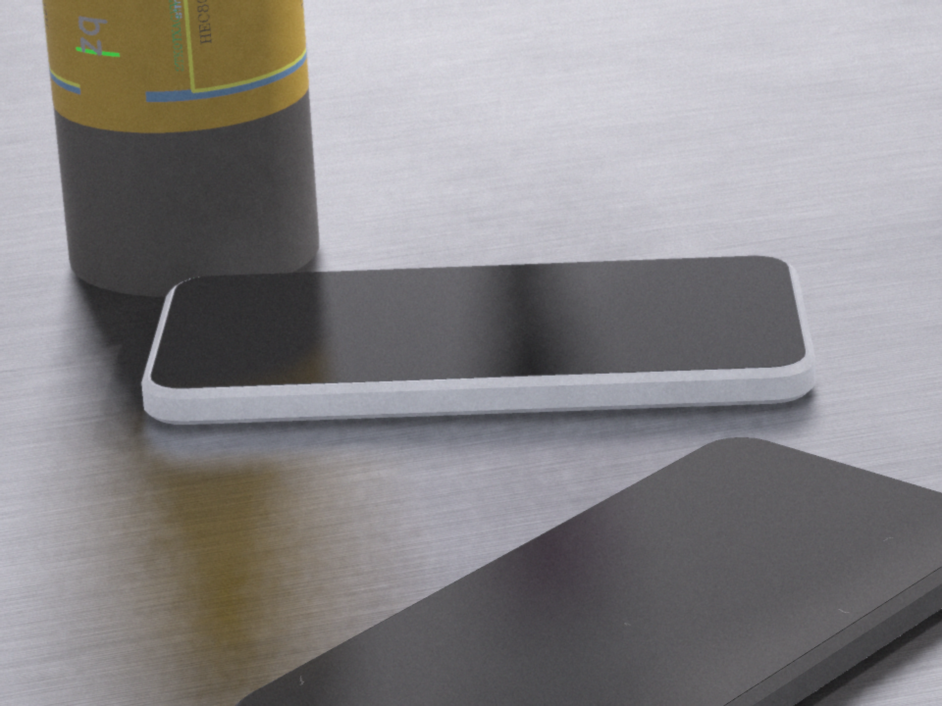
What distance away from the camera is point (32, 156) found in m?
0.840

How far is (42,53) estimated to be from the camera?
0.925 metres

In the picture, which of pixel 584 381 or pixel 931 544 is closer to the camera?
pixel 931 544

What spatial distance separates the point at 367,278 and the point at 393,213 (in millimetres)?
66

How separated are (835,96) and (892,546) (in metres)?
0.288

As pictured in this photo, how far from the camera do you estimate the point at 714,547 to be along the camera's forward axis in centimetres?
58.9

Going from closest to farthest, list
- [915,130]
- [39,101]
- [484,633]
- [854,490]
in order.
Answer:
[484,633] < [854,490] < [915,130] < [39,101]

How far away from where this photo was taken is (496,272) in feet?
2.375

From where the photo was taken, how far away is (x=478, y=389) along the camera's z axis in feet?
2.190

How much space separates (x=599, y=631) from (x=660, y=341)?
132mm

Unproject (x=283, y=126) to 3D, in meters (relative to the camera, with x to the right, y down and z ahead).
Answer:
(-0.043, -0.052, 0.739)

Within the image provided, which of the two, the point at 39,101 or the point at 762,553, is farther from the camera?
the point at 39,101

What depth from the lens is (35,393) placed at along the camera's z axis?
693mm

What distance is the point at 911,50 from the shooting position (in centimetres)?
88.9

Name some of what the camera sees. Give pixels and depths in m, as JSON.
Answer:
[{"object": "phone", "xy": [480, 340], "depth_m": 0.687}]

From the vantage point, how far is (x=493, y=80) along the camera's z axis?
88.1 centimetres

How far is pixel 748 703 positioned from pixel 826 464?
0.094 m

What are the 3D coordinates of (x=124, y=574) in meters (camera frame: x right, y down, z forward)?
(-0.066, 0.042, 0.609)
